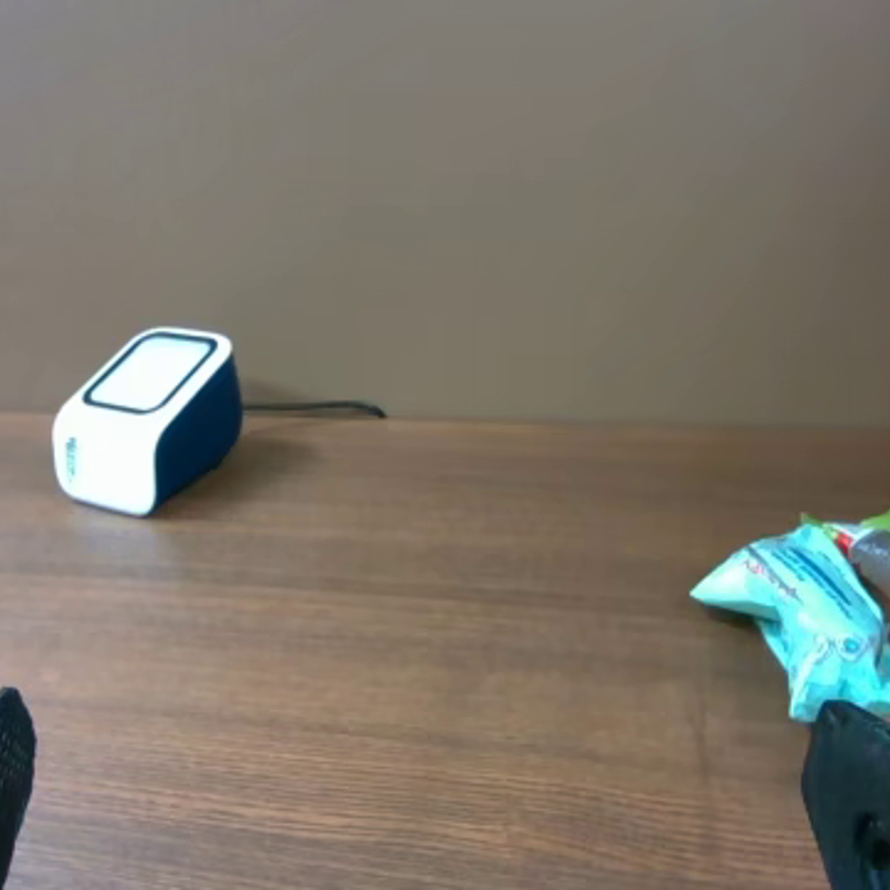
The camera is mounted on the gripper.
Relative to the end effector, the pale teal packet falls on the right.
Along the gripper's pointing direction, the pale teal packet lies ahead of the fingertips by 23cm.
